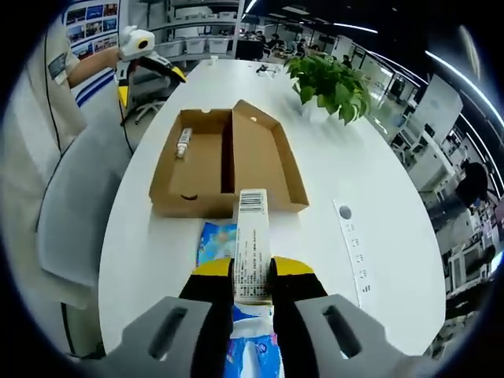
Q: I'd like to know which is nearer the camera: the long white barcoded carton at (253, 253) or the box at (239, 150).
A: The long white barcoded carton
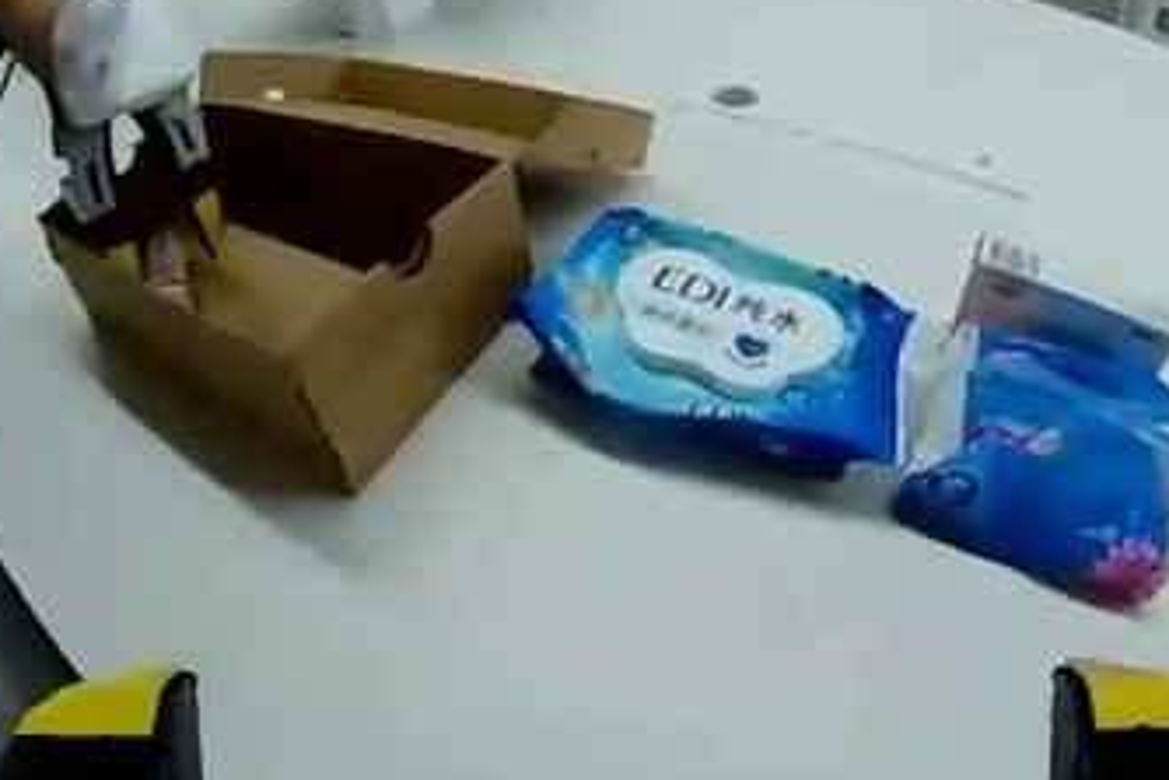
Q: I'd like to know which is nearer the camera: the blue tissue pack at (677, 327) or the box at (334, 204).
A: The blue tissue pack
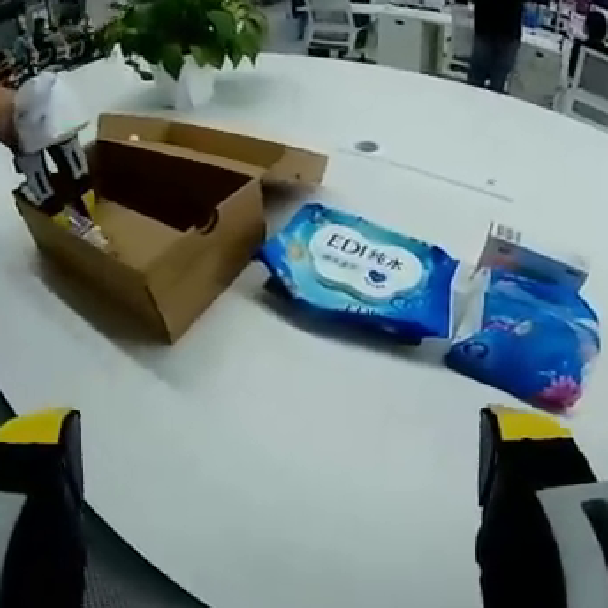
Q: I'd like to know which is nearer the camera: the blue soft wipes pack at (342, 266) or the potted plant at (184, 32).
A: The blue soft wipes pack
